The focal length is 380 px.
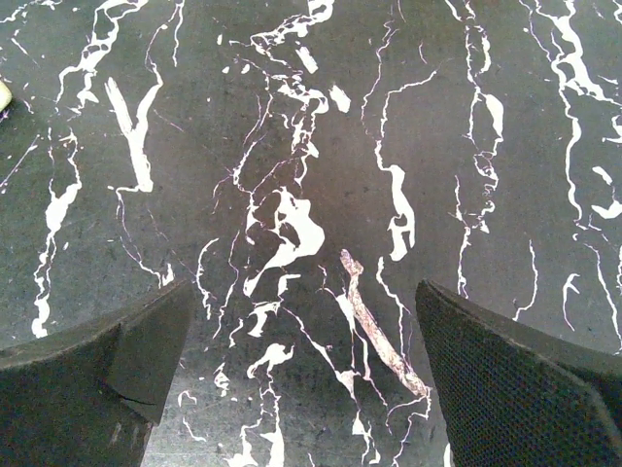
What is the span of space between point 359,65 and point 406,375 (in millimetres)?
173

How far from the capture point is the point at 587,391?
0.059 m

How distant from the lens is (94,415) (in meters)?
0.081

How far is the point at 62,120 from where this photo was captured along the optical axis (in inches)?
8.48

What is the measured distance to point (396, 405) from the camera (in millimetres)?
167

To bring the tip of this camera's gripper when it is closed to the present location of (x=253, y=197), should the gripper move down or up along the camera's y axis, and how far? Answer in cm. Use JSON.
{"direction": "up", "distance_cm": 4.0}

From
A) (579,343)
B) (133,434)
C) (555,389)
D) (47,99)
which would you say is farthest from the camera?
(47,99)

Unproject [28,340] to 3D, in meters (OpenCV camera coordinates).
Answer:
(-0.134, 0.048, 0.178)

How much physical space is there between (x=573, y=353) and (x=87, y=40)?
0.288m

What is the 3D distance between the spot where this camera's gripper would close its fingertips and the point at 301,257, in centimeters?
4.0

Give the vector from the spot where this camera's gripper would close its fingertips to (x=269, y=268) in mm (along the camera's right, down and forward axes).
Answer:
(-18, -5, 38)

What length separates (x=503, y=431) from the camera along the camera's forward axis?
0.278 ft

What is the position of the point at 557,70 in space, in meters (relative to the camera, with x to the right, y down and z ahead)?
(0.145, -0.099, 0.222)

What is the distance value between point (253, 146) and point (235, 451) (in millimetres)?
149

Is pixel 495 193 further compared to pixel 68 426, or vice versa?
pixel 495 193

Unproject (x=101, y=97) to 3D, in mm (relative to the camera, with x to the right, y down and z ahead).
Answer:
(-122, -82, 220)

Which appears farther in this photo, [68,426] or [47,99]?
[47,99]

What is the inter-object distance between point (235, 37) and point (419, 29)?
0.113 metres

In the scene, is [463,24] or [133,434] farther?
[463,24]

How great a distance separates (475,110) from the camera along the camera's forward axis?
0.214 metres

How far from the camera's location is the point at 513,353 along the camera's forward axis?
3.18 inches

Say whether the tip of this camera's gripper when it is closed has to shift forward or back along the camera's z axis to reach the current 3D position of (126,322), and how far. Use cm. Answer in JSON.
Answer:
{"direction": "back", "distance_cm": 5.2}

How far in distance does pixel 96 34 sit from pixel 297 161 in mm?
156

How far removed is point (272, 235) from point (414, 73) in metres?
0.128

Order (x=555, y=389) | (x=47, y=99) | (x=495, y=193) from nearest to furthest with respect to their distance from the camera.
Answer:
1. (x=555, y=389)
2. (x=495, y=193)
3. (x=47, y=99)

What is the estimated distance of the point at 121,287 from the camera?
0.185 m

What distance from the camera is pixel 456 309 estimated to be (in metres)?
0.112
